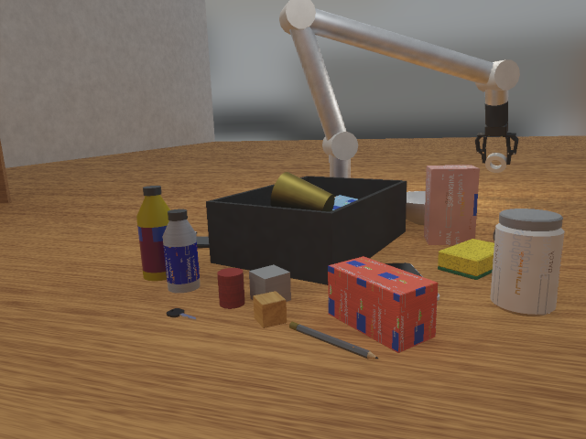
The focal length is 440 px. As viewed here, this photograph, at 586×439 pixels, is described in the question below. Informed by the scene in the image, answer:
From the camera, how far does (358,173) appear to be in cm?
209.5

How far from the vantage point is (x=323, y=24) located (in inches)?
43.02

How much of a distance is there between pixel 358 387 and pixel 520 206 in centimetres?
102.7

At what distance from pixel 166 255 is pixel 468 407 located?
0.47m

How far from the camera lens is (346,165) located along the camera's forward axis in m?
1.20

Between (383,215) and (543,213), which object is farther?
(383,215)

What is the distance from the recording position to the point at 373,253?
33.44 inches

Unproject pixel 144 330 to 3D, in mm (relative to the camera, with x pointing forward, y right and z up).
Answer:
(574, -195, -146)

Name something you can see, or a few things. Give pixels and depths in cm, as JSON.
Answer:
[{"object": "bottle", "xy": [180, 253], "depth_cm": 68.1}, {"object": "cube", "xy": [269, 309], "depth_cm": 56.7}, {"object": "pencil", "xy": [332, 340], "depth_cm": 51.8}]

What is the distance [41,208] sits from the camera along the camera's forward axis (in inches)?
57.28

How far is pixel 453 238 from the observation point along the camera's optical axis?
899 mm

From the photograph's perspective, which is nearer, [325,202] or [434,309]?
[434,309]

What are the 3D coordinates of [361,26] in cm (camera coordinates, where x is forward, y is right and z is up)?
(110.2, 17.2, 48.5)

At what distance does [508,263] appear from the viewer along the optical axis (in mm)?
576

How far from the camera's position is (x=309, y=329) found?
1.785ft

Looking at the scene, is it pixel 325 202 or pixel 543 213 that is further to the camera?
pixel 325 202

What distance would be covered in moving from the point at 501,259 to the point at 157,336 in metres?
0.46

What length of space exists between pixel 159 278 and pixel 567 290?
648 millimetres
